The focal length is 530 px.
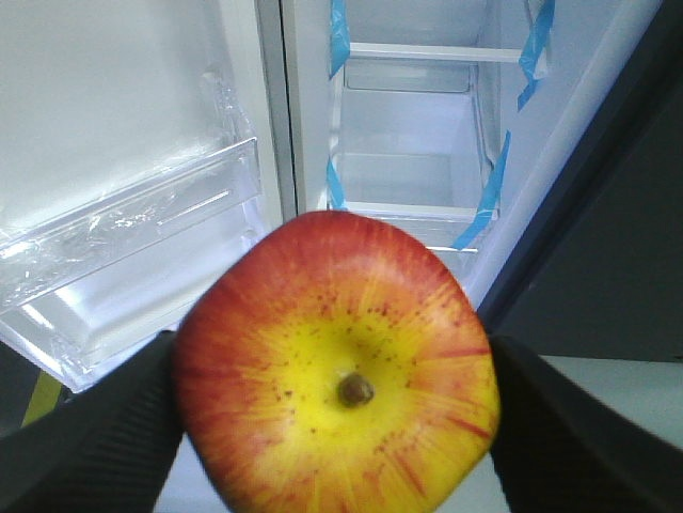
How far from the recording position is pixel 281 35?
0.495 meters

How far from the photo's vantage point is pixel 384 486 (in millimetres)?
93

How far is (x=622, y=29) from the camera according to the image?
22.01 inches

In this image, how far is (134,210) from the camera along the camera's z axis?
1.524 ft

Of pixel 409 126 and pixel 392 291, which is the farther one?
pixel 409 126

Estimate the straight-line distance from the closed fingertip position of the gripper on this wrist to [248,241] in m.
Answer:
0.617

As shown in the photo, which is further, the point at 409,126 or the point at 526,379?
the point at 409,126

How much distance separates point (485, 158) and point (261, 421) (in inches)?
37.55

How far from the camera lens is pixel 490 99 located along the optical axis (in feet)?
3.313

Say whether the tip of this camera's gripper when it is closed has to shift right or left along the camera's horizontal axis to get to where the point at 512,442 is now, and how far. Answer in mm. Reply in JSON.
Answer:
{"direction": "right", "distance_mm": 34}

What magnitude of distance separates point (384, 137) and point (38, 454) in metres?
1.198

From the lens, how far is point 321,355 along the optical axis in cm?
10.0

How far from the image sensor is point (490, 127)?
0.987 meters

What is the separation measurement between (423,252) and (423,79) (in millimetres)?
1082

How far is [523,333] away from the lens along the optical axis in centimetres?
105.4

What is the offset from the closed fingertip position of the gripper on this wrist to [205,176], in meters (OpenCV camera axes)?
(-0.123, -0.086, 0.360)

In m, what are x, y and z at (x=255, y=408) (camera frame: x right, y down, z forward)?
(-0.015, 0.030, 0.095)

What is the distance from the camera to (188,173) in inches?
18.42

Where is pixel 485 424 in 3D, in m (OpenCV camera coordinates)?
(0.028, 0.036, 0.103)

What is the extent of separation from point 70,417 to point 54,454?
1.2cm

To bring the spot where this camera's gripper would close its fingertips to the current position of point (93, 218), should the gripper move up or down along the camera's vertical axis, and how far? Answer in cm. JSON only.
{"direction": "up", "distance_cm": 4.7}

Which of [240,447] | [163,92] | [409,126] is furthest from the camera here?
[409,126]

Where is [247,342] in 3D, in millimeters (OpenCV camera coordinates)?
(-17, 19, 97)

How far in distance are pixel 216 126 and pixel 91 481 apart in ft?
1.584

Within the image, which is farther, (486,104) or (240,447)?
(486,104)

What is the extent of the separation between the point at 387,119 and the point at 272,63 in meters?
0.698

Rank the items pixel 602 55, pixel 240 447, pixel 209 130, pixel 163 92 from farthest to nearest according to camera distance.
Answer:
pixel 602 55, pixel 209 130, pixel 163 92, pixel 240 447
